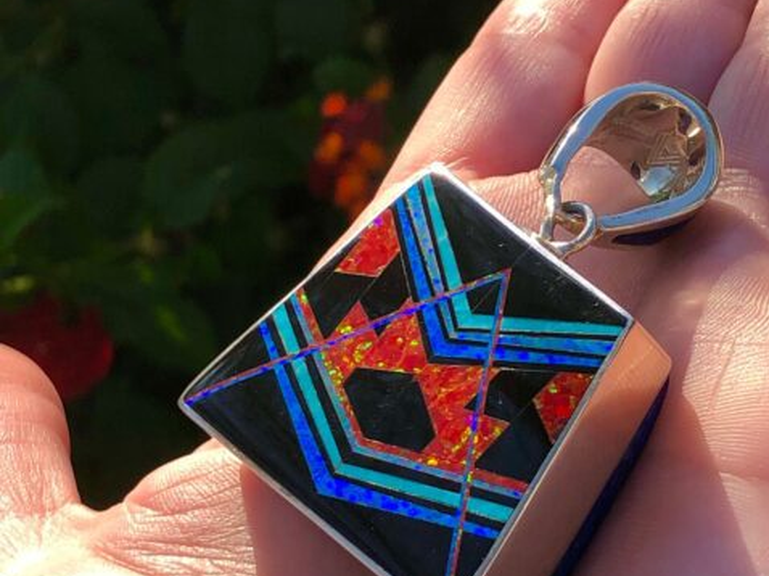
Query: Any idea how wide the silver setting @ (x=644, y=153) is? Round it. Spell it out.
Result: two centimetres
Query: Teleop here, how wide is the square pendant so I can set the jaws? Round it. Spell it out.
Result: four centimetres
